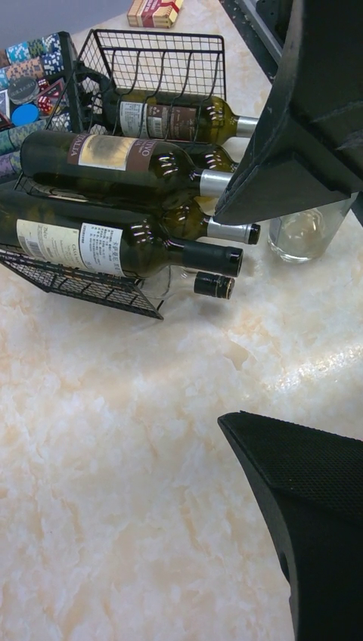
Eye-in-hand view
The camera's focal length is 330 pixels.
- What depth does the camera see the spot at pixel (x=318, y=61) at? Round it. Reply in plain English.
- The camera is separated from the spot at pixel (x=318, y=61) by 0.06 m.
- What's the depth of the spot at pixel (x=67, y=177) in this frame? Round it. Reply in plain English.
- The spot at pixel (x=67, y=177) lies at roughly 0.38 m from the camera.
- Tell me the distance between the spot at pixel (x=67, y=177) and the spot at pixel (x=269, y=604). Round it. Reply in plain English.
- Measured point to point, the spot at pixel (x=67, y=177) and the spot at pixel (x=269, y=604) are 0.54 m apart.
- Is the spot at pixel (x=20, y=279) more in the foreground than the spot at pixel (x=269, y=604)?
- No.
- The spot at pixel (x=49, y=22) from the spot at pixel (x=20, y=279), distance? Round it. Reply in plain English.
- Taking depth into account, the spot at pixel (x=49, y=22) and the spot at pixel (x=20, y=279) are 0.63 m apart.
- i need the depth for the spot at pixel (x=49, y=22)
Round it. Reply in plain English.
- Looking through the camera, the spot at pixel (x=49, y=22) is about 0.73 m away.
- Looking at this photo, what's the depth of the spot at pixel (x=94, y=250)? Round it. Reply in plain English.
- The camera sees the spot at pixel (x=94, y=250) at a depth of 0.33 m.
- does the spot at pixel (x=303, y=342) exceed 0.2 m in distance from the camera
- Yes.
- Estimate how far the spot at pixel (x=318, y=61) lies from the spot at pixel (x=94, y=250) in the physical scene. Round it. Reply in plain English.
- From the spot at pixel (x=94, y=250) to the spot at pixel (x=318, y=61) it is 0.30 m.
